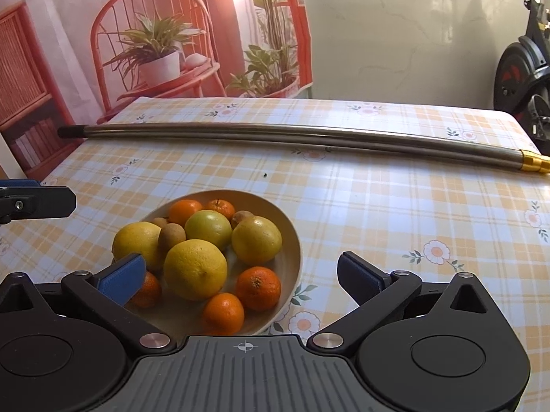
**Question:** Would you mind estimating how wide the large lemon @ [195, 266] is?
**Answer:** I'd put it at 5.5 cm.

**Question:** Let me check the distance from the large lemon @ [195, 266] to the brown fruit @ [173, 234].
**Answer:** approx 5.3 cm

